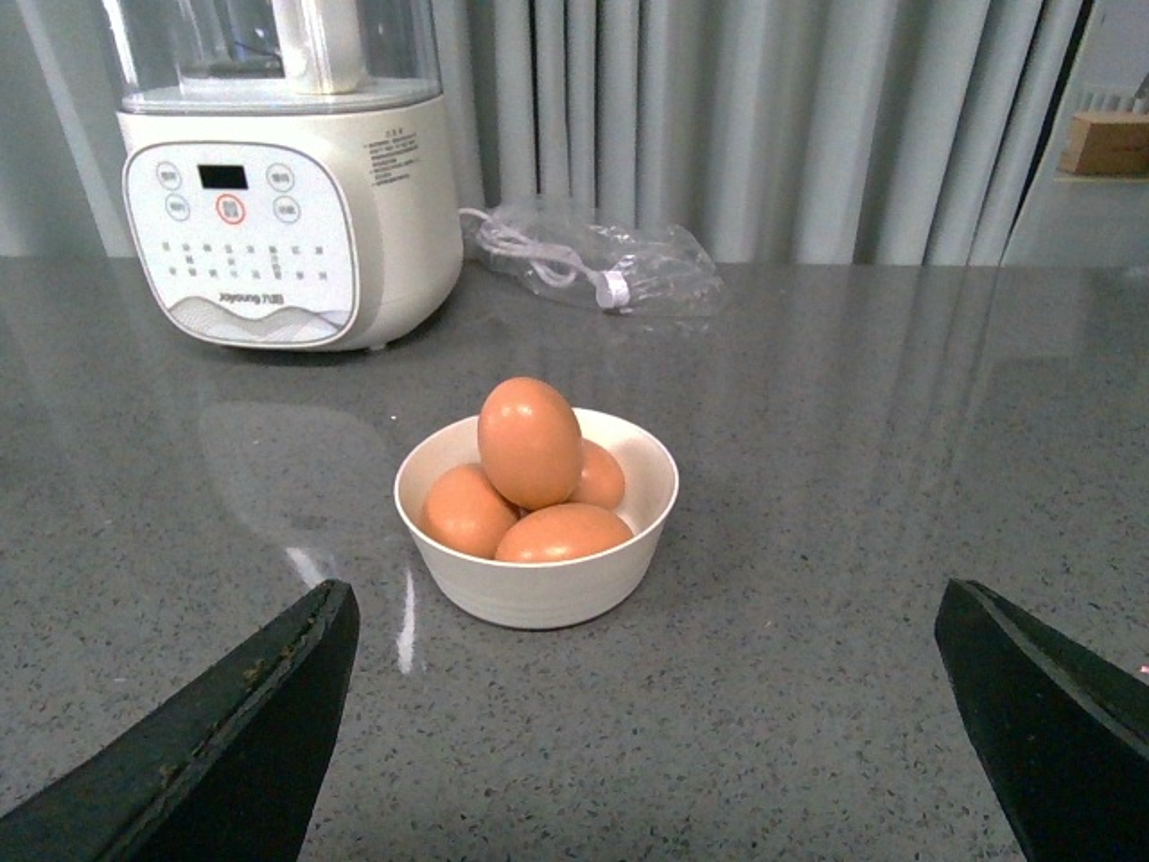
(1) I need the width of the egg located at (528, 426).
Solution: 0.041m
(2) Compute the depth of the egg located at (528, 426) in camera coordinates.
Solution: 0.281m
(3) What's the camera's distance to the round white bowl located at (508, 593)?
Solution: 0.270m
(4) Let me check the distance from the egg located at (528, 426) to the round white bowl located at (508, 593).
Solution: 0.064m
